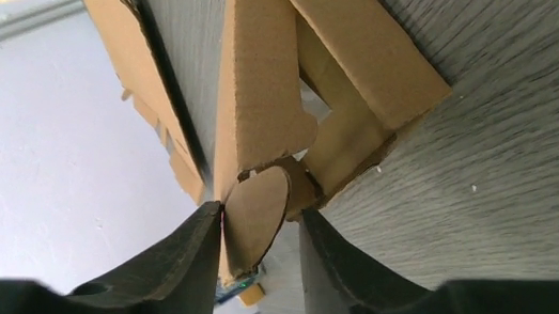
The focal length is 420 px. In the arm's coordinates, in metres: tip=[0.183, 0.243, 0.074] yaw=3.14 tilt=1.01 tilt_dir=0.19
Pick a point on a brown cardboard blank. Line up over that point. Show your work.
Brown cardboard blank: at (257, 203)
Where the gripper would land: (390, 141)
Offset right in the image: about 0.003 m
Offset up in the image: about 0.020 m (measured parallel to the ground, though from here the point appears below the landing spot)
Image right, in the arm's axes = (cos(yaw), sin(yaw)) = (cos(3.14), sin(3.14)) = (-1.000, 0.002)
Image up, in the arm's axes = (-sin(yaw), cos(yaw)) = (-0.002, -1.000)
Move = offset right * image right + offset up * image up = 0.003 * (-1.000, 0.002) + 0.020 * (-0.002, -1.000) = (-0.003, -0.020) m
Target = tip + move = (0.183, 0.243) + (-0.003, -0.020) = (0.180, 0.223) m
Distance to move = sqrt((-0.003)^2 + (-0.020)^2) = 0.02022 m
Lined up already (within 0.02 m)? 0.02022 >= 0.02, so no
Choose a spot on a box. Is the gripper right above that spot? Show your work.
Box: at (294, 44)
Where the gripper would land: (390, 141)
Offset right in the image: about -0.035 m
Offset up in the image: about 0.036 m
Image right, in the arm's axes = (cos(yaw), sin(yaw)) = (cos(3.14), sin(3.14)) = (-1.000, 0.002)
Image up, in the arm's axes = (-sin(yaw), cos(yaw)) = (-0.002, -1.000)
Move = offset right * image right + offset up * image up = -0.035 * (-1.000, 0.002) + 0.036 * (-0.002, -1.000) = (0.035, -0.036) m
Target = tip + move = (0.183, 0.243) + (0.035, -0.036) = (0.218, 0.207) m
Distance to move = sqrt(0.035^2 + (-0.036)^2) = 0.050 m
Lined up (within 0.02 m)? 0.050 >= 0.02, so no
